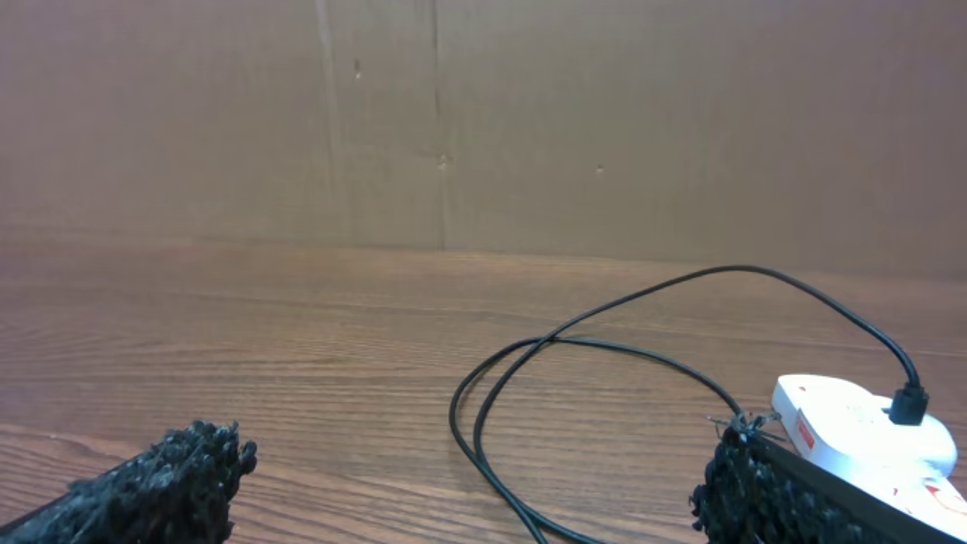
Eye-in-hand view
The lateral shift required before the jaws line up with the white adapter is 0.217 meters to the right.
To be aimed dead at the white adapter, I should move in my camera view down.
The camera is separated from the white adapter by 0.256 meters.
